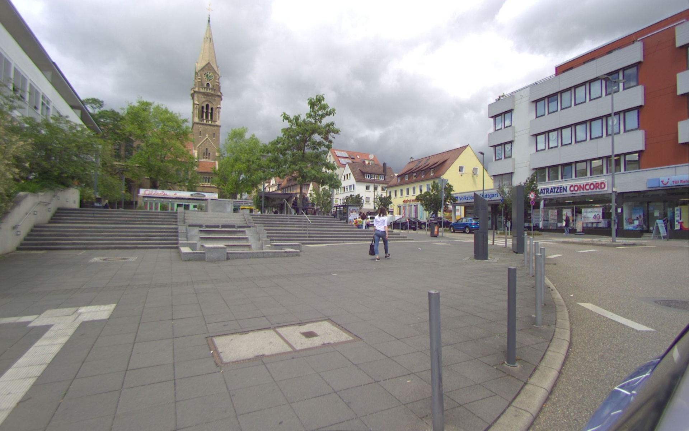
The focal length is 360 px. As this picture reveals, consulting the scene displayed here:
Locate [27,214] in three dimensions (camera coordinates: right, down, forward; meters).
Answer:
(-11.56, 0.11, 13.17)

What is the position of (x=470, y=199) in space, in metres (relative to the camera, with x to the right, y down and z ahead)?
(15.95, -1.44, 43.48)

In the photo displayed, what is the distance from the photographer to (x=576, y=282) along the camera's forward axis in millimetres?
8045

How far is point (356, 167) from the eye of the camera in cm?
7916

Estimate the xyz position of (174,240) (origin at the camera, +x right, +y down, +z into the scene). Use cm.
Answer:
(-695, 119, 1499)

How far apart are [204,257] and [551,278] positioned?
953cm

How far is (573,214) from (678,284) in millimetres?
27840

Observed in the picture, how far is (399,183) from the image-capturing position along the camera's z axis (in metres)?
66.9

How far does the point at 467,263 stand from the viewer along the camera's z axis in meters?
10.7

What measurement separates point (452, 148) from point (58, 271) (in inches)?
2382

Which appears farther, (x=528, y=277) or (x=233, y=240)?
(x=233, y=240)

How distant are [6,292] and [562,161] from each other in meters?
41.3

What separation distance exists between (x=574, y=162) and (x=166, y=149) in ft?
192

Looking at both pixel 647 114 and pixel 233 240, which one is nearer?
pixel 233 240

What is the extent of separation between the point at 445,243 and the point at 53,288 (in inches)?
608

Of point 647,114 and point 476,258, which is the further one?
point 647,114

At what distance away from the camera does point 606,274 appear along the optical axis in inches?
360

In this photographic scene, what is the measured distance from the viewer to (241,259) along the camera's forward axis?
11.1 m

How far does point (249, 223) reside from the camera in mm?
19374

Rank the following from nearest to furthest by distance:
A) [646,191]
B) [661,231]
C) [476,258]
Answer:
[476,258]
[661,231]
[646,191]

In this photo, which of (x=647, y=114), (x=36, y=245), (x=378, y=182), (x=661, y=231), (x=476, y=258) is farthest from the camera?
(x=378, y=182)

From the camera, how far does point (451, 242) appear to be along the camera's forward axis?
18326mm

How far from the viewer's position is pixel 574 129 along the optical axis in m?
35.1
